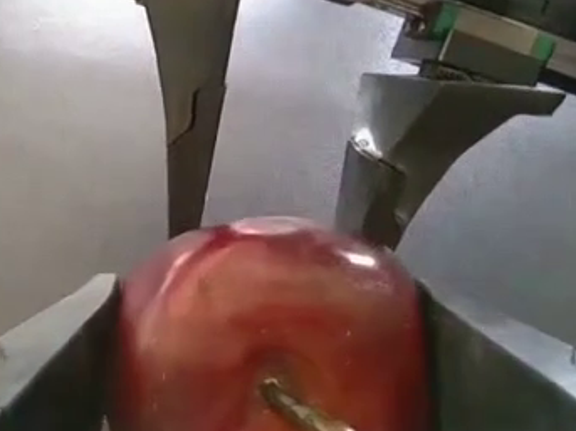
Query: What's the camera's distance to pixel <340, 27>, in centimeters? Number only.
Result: 24.0
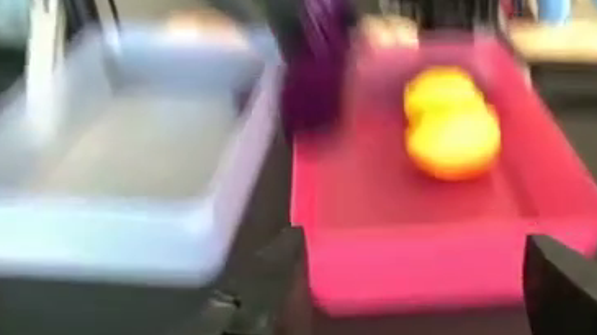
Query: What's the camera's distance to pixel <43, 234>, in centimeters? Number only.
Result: 35.8
